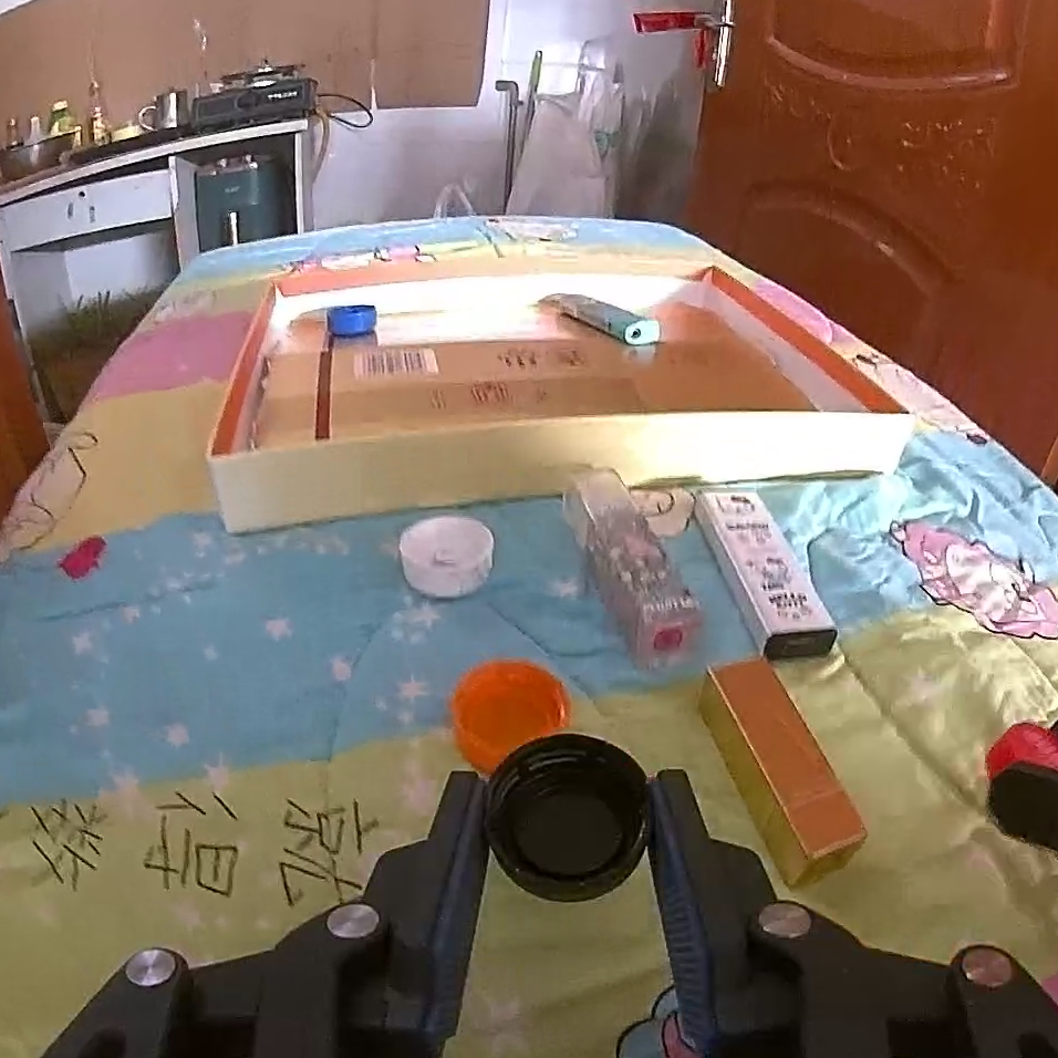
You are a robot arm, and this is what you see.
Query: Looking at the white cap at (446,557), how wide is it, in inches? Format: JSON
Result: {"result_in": 1.2}
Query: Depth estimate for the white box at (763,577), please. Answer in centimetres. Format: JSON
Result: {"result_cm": 22.0}
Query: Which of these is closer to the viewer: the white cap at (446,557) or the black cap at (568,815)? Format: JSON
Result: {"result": "black cap"}
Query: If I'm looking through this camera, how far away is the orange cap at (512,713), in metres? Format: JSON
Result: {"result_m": 0.177}
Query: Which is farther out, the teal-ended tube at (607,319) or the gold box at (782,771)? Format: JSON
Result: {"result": "teal-ended tube"}
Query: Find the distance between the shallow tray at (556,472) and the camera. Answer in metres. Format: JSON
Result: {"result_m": 0.253}
